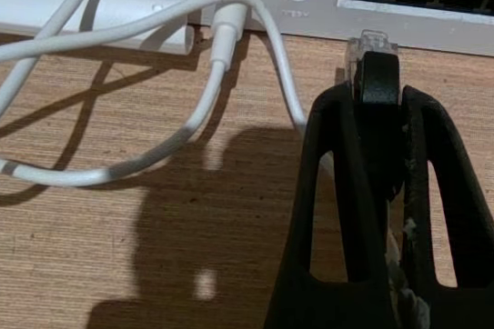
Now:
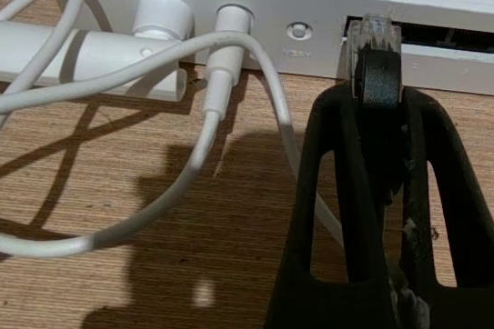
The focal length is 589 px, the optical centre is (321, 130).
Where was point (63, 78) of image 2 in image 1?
[83, 29]
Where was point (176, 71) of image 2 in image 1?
[184, 27]
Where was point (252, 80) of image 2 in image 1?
[254, 40]
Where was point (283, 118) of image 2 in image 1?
[284, 74]
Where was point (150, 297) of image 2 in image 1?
[164, 232]
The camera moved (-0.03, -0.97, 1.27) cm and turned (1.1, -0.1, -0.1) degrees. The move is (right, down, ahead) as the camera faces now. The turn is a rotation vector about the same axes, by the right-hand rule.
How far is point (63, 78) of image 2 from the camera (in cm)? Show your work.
Same point in image 1: (83, 29)
Lens distortion: small
With the camera's turn undone = (83, 29) rotated by (-1.1, 0.1, 0.1) degrees = (85, 40)
Parallax in y = 40 - 78 = -38 px
Pixels from centre = 40 - 130 = -90 px
Depth = (focal length × move down - pixels from centre × move ahead) / parallax = (589 × (-0.97) - (-90) × 1.27) / (-38) = (-571.33 - (-114.3)) / (-38) = -457.03 / (-38) = 12.0 cm
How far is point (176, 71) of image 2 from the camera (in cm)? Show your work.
Same point in image 1: (184, 27)
Lens distortion: small
With the camera's turn undone = (184, 27) rotated by (-1.1, 0.1, 0.1) degrees = (186, 38)
Parallax in y = 38 - 71 = -33 px
Pixels from centre = 38 - 130 = -92 px
Depth = (focal length × move down - pixels from centre × move ahead) / parallax = (589 × (-0.97) - (-92) × 1.27) / (-33) = (-571.33 - (-116.84)) / (-33) = -454.49 / (-33) = 13.8 cm
